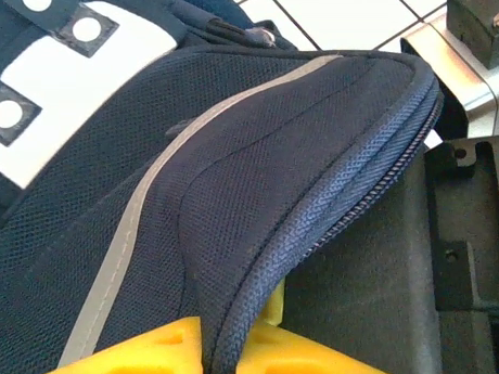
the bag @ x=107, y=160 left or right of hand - left
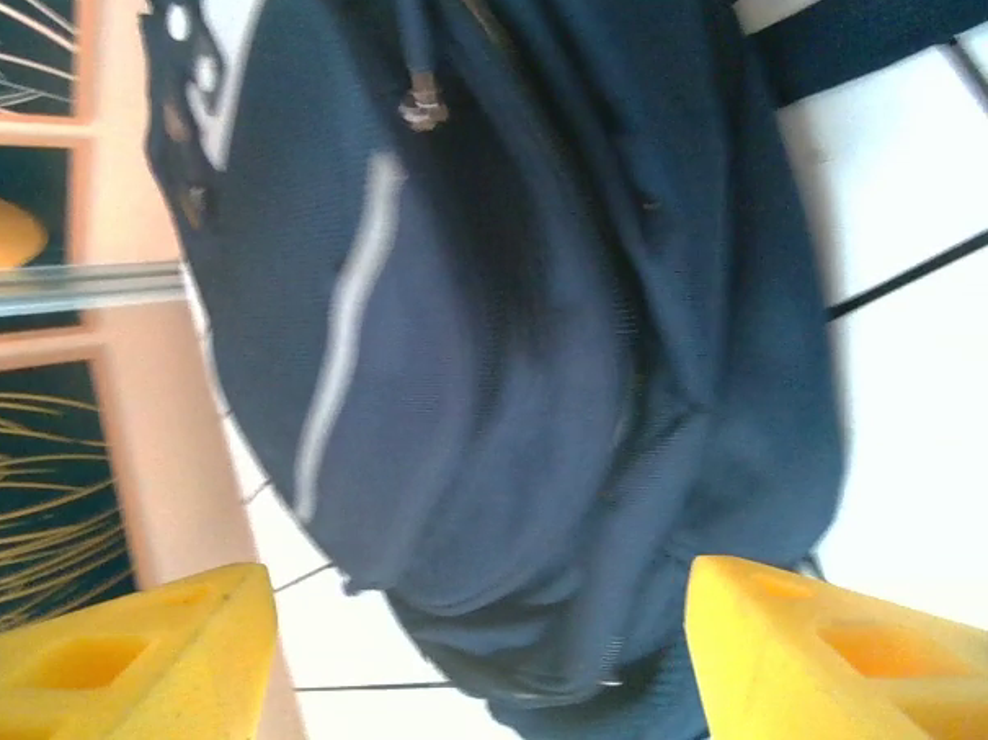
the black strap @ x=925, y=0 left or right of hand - right
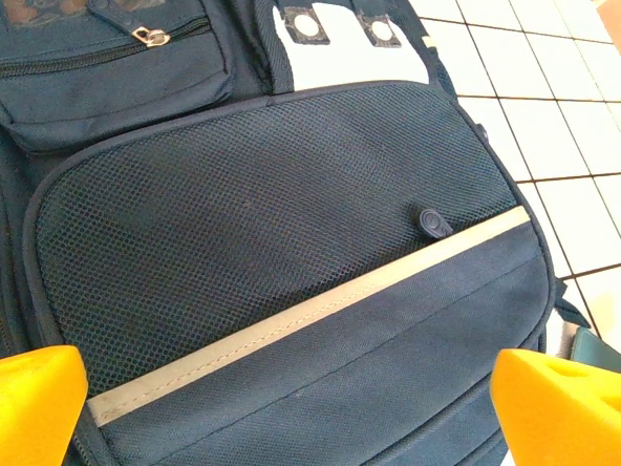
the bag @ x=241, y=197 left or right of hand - left
